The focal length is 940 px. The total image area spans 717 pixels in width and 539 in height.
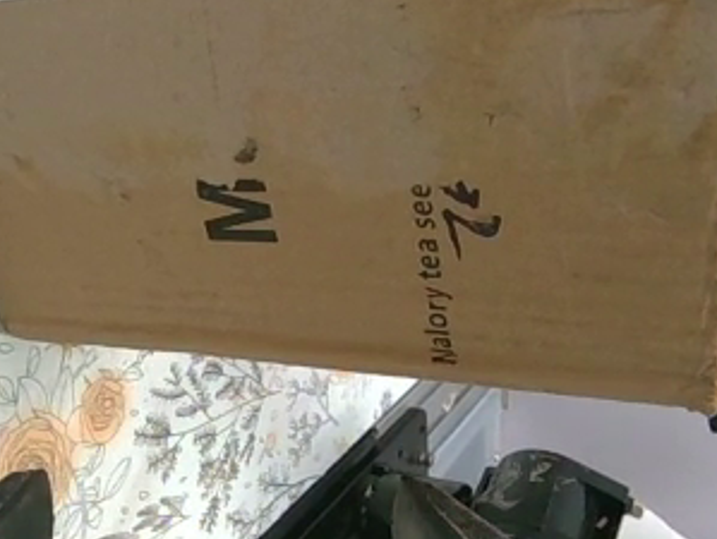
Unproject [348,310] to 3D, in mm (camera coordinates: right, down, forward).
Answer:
(-3, 10, 239)

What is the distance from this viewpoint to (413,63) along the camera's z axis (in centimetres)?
20.0

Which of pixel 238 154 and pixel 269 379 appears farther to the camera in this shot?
pixel 269 379

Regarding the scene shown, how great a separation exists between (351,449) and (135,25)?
39.0 cm

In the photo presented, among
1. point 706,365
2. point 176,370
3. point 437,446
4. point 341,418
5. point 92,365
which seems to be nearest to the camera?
point 706,365

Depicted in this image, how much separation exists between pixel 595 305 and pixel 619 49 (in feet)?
0.18

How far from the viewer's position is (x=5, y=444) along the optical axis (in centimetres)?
30.6

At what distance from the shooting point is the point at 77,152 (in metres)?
0.25

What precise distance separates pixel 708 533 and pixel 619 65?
712mm

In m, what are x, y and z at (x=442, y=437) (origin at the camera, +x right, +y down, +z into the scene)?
(0.063, 0.128, 0.720)

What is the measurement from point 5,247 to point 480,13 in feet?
0.53

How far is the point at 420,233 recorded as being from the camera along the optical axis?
21.9 cm

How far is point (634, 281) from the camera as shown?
0.666 ft

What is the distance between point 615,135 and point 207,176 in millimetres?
97

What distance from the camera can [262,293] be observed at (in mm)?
247

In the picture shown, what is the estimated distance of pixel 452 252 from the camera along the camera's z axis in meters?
0.22

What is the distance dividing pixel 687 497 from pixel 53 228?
0.68m

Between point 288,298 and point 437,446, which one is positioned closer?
point 288,298

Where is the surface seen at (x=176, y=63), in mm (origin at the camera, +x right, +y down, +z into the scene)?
(-43, -48, 223)

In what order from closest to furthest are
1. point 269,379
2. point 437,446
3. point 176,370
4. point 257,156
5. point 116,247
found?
point 257,156, point 116,247, point 176,370, point 269,379, point 437,446

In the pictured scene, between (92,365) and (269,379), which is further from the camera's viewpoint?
(269,379)

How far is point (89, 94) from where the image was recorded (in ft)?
0.78

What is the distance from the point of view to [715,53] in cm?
17.7
